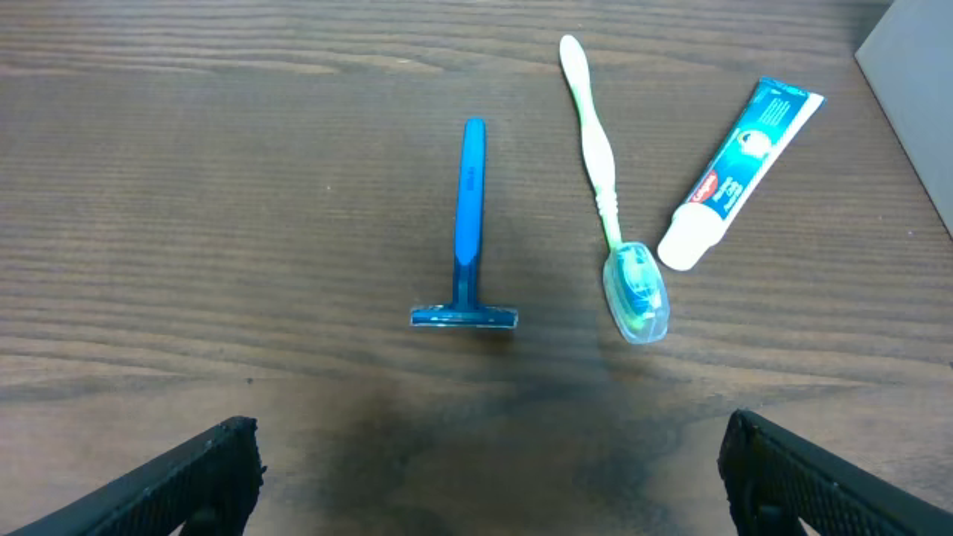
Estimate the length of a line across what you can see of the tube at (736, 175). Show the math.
Real span ≈ 2.2 cm
Edge pixels: (713, 158), (754, 188)
Span in pixels = √((754 - 713)² + (188 - 158)²) = 51 px
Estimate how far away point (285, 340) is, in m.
0.197
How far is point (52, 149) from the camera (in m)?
0.252
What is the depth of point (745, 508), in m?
0.087
